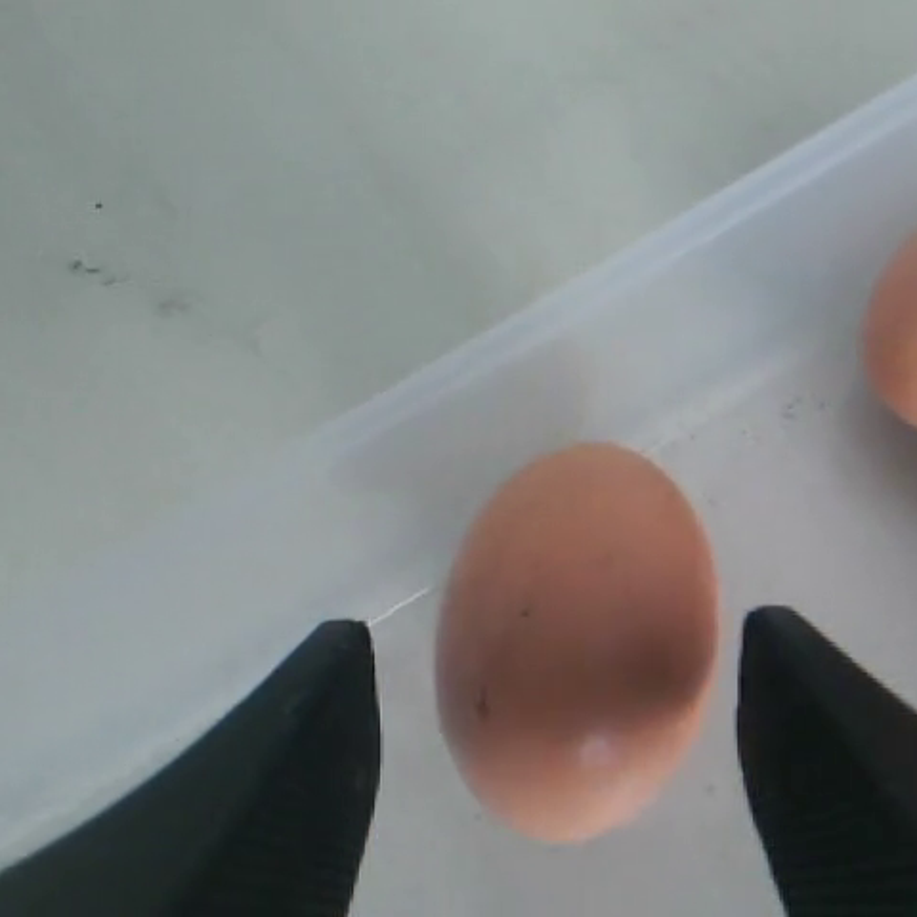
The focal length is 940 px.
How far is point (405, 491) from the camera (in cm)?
18.9
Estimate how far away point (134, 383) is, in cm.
20.9
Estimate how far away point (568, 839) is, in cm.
12.5
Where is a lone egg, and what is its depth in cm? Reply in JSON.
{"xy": [574, 639], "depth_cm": 12.1}
